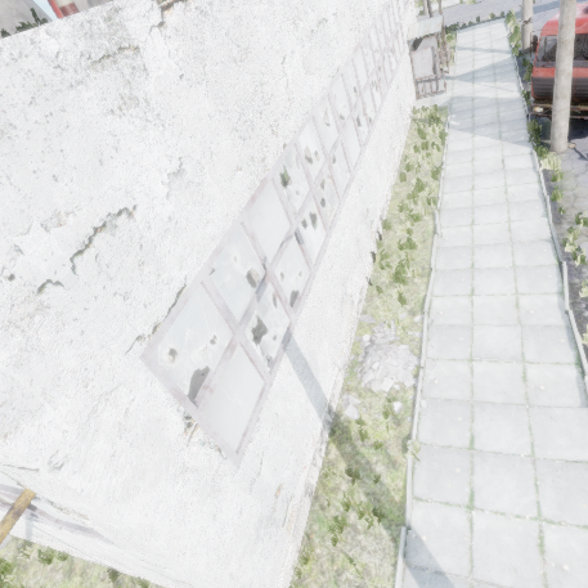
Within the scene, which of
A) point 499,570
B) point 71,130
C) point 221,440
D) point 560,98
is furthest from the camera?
point 560,98

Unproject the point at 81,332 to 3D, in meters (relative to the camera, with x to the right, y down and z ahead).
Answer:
(-1.87, 0.33, 3.78)

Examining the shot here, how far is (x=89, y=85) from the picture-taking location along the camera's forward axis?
383 centimetres

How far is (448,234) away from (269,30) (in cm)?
782

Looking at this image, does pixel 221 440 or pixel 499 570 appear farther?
pixel 499 570

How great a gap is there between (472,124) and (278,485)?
16.3m

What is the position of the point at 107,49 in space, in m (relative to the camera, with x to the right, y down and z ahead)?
(-1.83, -2.42, 4.00)

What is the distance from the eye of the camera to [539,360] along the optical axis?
832cm

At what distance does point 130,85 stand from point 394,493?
750cm

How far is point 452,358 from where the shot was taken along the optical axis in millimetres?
9087

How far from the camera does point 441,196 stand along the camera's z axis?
13.7 m

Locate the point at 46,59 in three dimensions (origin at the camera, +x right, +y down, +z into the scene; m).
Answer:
(-2.08, -1.99, 3.48)

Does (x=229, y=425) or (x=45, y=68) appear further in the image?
(x=229, y=425)

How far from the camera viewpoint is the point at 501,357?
8637mm

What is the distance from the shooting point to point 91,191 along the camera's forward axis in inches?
152

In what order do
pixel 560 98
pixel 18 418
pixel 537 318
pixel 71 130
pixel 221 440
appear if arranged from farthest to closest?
pixel 560 98
pixel 537 318
pixel 221 440
pixel 71 130
pixel 18 418

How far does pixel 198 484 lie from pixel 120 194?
136 inches

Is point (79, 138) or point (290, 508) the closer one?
point (79, 138)

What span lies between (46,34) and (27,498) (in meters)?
4.40

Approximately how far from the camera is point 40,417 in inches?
136

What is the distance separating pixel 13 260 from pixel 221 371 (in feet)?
9.68

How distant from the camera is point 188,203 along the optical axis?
5030 mm

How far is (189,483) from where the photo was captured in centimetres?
501
